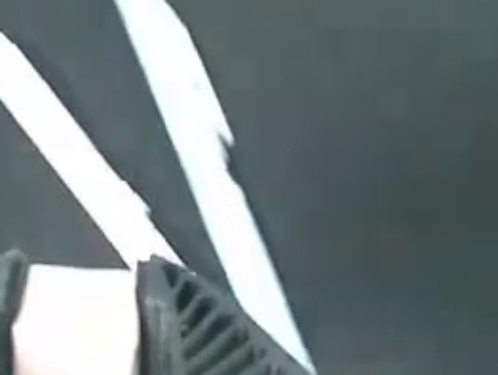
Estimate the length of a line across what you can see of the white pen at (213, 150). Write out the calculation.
True span ≈ 1.6 cm
Endpoints: (183, 163), (231, 143)
Apparent span = √((231 − 183)² + (163 − 143)²) = 52 px
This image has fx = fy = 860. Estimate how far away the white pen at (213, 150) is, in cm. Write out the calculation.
Distance = focal length × true span / apparent span = 860 × 1.6 / 52 = 26.5 cm
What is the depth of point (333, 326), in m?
0.261
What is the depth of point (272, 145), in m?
0.272
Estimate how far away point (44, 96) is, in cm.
27.4
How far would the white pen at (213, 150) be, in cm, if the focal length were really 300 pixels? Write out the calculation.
Distance = focal length × true span / apparent span = 300 × 1.6 / 52 = 9.2 cm
